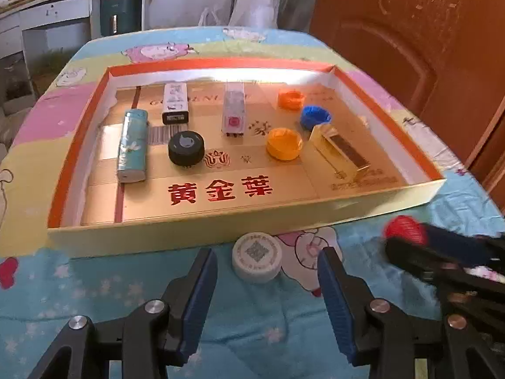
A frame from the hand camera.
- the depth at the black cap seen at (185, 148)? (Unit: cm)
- 20.0 centimetres
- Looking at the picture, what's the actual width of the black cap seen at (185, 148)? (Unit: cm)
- 2.8 centimetres
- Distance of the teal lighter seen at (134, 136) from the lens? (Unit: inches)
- 7.8 inches
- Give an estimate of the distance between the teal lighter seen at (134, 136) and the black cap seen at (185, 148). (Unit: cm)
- 4.7 centimetres
